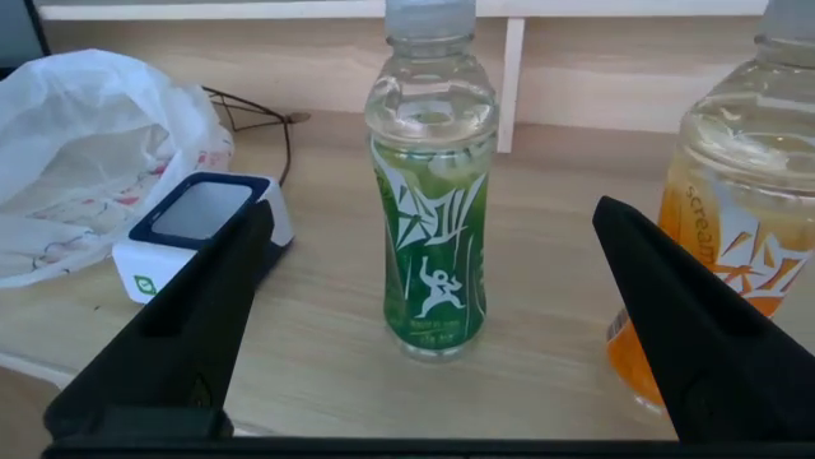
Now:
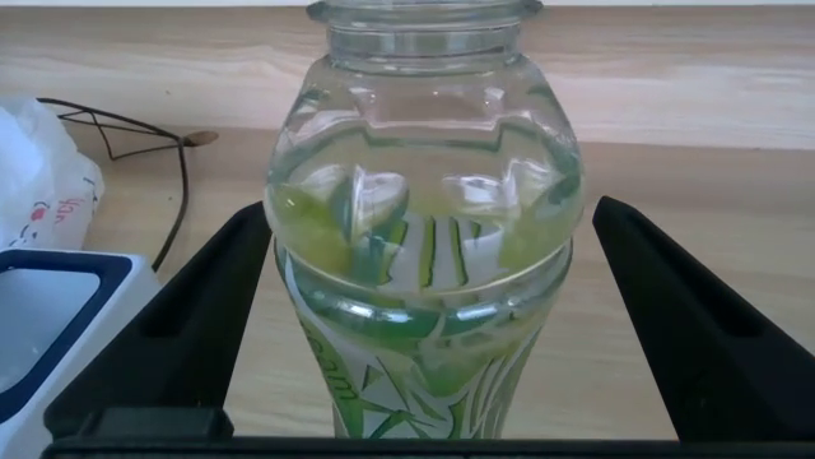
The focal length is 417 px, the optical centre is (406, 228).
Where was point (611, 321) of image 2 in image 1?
[591, 253]
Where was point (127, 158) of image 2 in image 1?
[246, 130]
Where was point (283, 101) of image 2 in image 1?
[360, 88]
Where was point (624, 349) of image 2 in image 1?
[594, 270]
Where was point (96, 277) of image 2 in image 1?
[249, 188]
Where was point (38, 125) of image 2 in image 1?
[198, 101]
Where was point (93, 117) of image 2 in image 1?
[222, 99]
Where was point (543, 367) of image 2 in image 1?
[530, 275]
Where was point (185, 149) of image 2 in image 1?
[288, 125]
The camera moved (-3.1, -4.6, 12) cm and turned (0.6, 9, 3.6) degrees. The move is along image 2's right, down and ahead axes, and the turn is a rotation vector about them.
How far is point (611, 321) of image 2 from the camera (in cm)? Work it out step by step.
Match in image 1: (591, 253)
Lens distortion: small
Without the rotation = (591, 253) rotated by (-0.6, -9, -3.6) degrees = (518, 247)
Shift in x = 518 − 611 = -93 px
Pixels from centre = 518 − 406 = 112 px
Depth = (focal length × move right − pixels from centre × move ahead) ÷ shift = (417 × (-3.1) − 112 × 12) ÷ (-93) = (-1292.7 − 1344) ÷ (-93) = -2636.7 ÷ (-93) = 28.4 cm
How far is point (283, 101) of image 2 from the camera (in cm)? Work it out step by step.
Match in image 1: (360, 88)
Lens distortion: small
Without the rotation = (360, 88) rotated by (-0.6, -9, -3.6) degrees = (283, 94)
Shift in y = 94 − 101 = -7 px, too small to triangulate
Depth by eye ≈ 50.0 cm
